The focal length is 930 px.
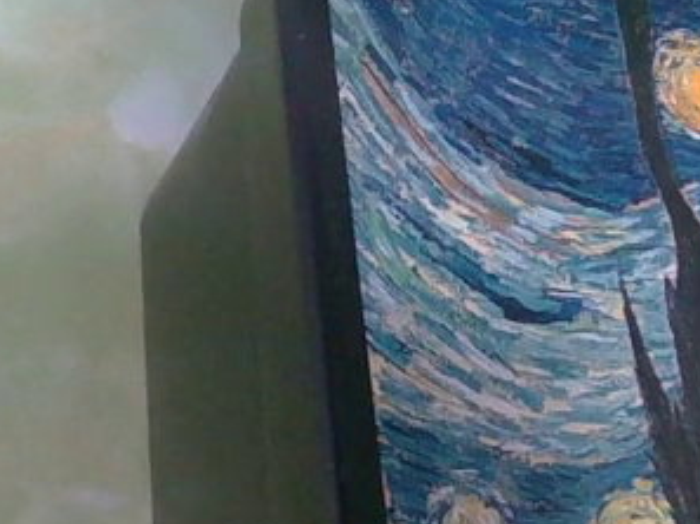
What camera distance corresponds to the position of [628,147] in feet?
0.372

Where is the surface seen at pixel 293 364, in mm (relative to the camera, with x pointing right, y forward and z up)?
(-5, 93, -10)

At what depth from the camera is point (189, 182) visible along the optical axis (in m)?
0.136

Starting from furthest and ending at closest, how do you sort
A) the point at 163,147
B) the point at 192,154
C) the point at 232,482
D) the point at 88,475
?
1. the point at 163,147
2. the point at 88,475
3. the point at 192,154
4. the point at 232,482

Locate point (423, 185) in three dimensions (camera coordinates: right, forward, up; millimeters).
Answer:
(8, 100, 8)

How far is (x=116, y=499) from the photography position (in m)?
0.159

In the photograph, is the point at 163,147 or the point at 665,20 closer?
the point at 665,20

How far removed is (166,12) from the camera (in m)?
0.190

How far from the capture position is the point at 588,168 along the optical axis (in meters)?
0.110

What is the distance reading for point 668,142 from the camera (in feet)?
0.381

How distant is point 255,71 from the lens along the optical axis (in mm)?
105

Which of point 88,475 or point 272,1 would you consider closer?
point 272,1

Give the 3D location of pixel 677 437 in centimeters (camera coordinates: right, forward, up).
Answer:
(3.7, 10.3, -2.0)

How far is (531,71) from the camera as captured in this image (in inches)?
4.36

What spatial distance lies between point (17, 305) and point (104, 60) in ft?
0.167

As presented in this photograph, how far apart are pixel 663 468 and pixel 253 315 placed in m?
0.049

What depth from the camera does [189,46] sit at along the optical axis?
18.9 centimetres

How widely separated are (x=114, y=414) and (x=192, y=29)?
0.259 ft

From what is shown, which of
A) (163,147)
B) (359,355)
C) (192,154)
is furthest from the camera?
(163,147)

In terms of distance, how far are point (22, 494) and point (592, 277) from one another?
10.0cm

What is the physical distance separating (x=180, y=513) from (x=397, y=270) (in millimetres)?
64

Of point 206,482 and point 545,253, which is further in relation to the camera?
point 206,482
